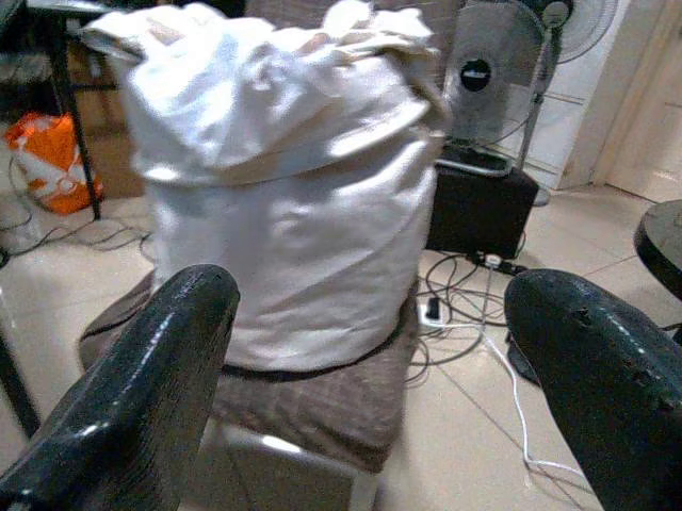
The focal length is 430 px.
Q1. Point (505, 451) or point (387, 192): which one is nearer the camera?
A1. point (387, 192)

Q2. Which is closer: point (475, 336), point (582, 319)?
A2. point (582, 319)

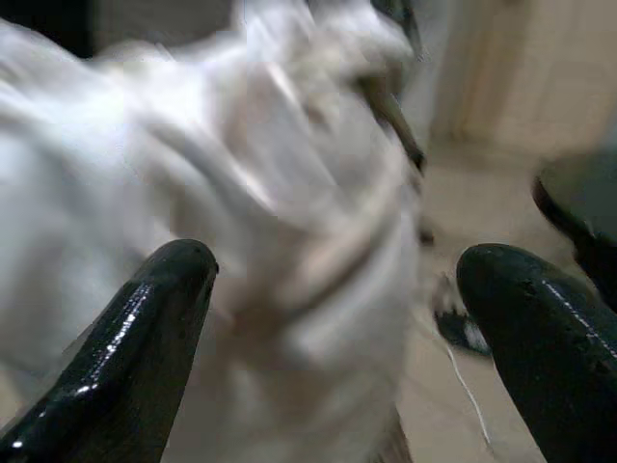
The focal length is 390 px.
Q3. Point (496, 440) or point (191, 144): which one is nearer the camera?
A3. point (191, 144)

Q4. Which is closer: point (547, 364), point (60, 296)?
A4. point (547, 364)

